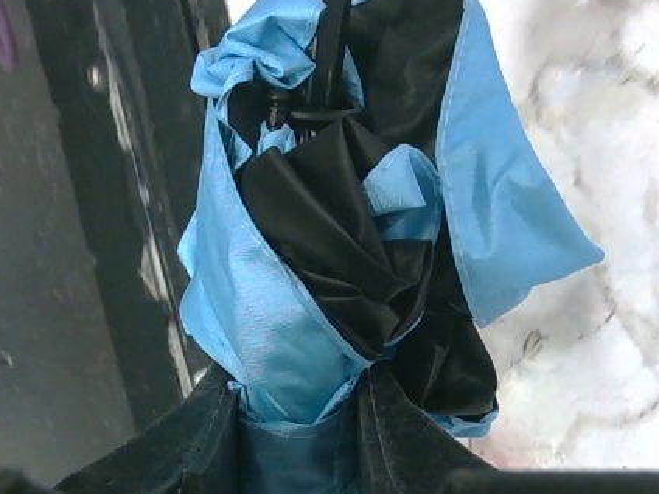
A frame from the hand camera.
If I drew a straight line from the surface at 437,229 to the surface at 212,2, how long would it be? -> 30 centimeters.
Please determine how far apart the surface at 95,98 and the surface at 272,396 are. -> 35 centimeters.
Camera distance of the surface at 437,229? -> 10 centimeters.
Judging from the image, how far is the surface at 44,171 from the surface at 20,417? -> 20 centimeters.
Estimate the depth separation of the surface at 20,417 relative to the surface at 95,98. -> 8 centimeters.
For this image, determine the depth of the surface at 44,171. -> 43 centimeters.
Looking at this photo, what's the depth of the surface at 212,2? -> 35 centimeters.
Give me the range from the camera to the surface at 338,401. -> 10 centimeters.
